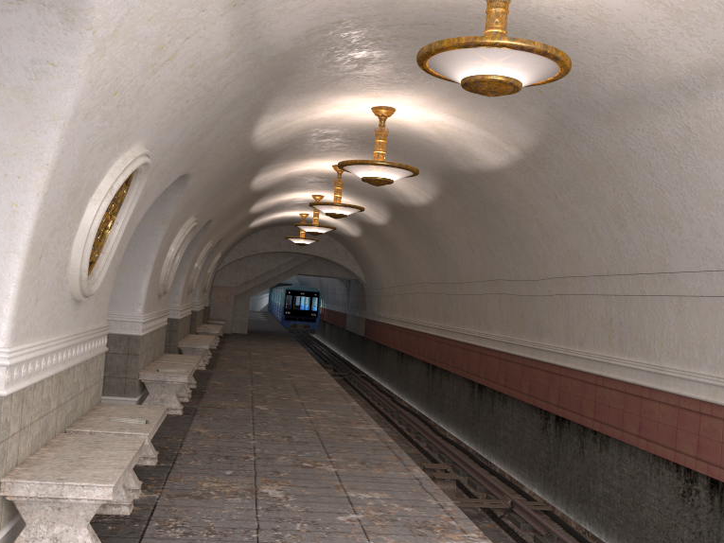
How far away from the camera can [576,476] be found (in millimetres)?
10822

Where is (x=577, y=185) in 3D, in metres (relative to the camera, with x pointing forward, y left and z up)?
(9.42, -2.43, 0.96)

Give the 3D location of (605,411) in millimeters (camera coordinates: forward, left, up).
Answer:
(9932, -2906, -1679)

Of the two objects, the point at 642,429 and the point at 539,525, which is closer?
the point at 642,429

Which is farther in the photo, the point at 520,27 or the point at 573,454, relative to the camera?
the point at 573,454

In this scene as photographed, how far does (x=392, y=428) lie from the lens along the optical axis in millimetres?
18556

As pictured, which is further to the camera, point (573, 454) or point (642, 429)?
point (573, 454)

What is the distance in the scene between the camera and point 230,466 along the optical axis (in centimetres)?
780

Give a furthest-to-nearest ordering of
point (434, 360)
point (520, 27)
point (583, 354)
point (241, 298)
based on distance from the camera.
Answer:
point (241, 298), point (434, 360), point (583, 354), point (520, 27)

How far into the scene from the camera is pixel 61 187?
4.84 m

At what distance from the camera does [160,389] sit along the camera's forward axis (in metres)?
10.7

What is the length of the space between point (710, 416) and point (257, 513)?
14.1 feet

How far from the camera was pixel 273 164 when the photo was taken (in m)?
13.6

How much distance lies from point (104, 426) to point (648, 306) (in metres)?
5.66

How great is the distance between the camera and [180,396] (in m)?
11.9

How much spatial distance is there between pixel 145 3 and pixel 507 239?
9315mm

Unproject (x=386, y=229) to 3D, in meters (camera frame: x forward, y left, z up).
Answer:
(20.68, -0.61, 1.04)

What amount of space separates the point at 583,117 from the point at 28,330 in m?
5.42

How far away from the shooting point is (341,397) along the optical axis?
1385 centimetres

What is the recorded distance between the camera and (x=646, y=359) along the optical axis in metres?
9.00

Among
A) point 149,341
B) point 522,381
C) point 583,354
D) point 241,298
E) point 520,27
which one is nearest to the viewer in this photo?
point 520,27

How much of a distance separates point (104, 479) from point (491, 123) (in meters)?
6.37

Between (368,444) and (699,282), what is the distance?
159 inches
